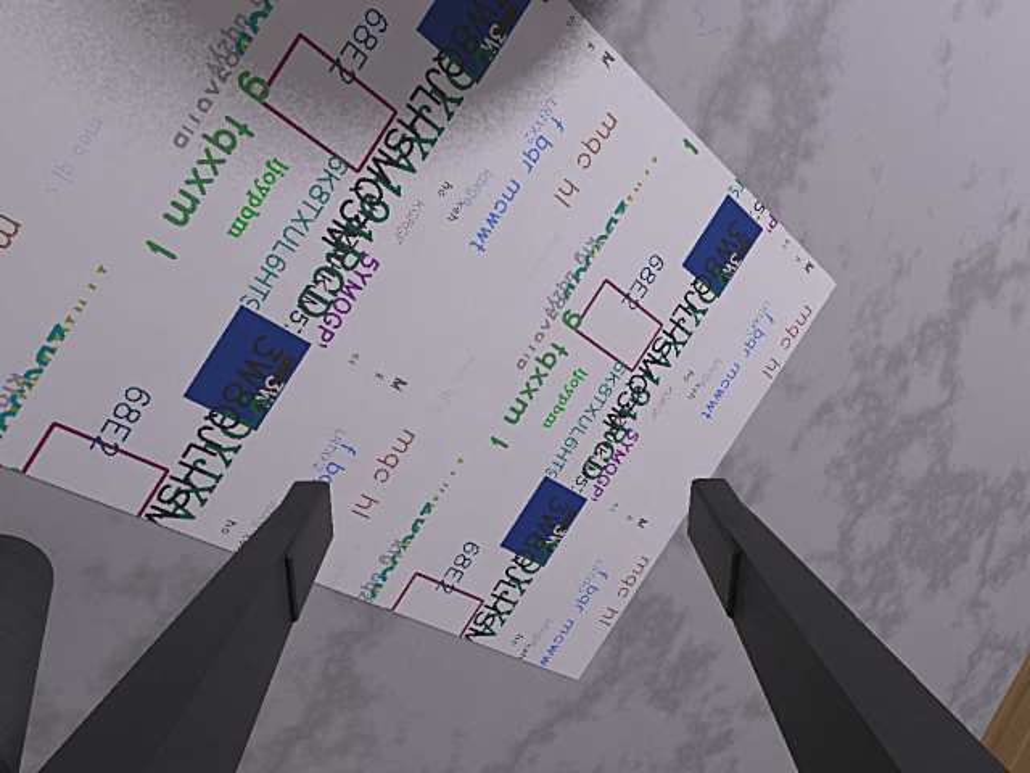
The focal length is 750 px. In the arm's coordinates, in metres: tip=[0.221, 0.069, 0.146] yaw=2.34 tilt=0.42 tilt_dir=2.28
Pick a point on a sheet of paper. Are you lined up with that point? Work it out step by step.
Sheet of paper: at (382, 293)
Going straight down, the gripper lands at: (384, 378)
Error right in the picture ≈ 0.000 m
Error up in the picture ≈ 0.029 m
Picture right, in the arm's axes = (cos(yaw), sin(yaw)) = (cos(2.34), sin(2.34)) = (-0.696, 0.718)
Picture up, in the arm's axes = (-sin(yaw), cos(yaw)) = (-0.718, -0.696)
Move = error right · picture right + error up · picture up = 0.000 · (-0.696, 0.718) + 0.029 · (-0.718, -0.696) = (-0.021, -0.020) m
Goal = tip + move = (0.221, 0.069) + (-0.021, -0.020) = (0.200, 0.049) m
Distance to move = √((-0.021)² + (-0.020)²) = 0.029 m
Lined up (within 0.02 m)? 0.029 ≥ 0.02, so no
